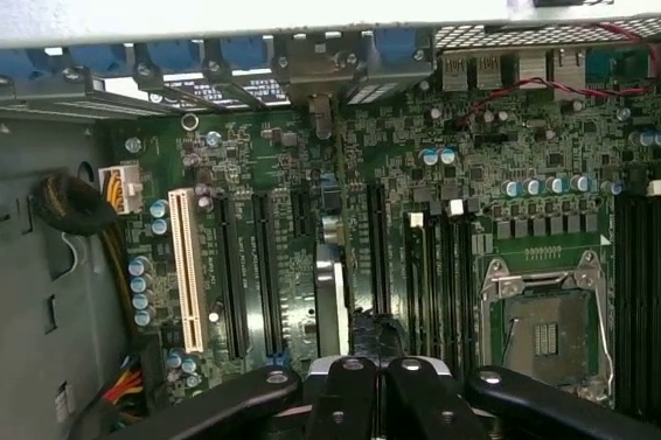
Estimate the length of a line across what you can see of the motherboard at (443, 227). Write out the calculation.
Actual size ≈ 28.5 cm
Opposite edges: (128, 229), (635, 227)
Size in the image = √((635 − 128)² + (229 − 227)²) = 507 px
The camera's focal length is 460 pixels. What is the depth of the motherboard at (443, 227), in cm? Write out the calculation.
Depth = focal length × actual size / size in the image = 460 × 28.5 / 507 = 25.9 cm
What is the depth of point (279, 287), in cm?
25.4
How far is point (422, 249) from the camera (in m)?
0.251
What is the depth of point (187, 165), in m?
0.239
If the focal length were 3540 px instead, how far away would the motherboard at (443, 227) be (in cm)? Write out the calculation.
Depth = focal length × actual size / size in the image = 3540 × 28.5 / 507 = 199.0 cm
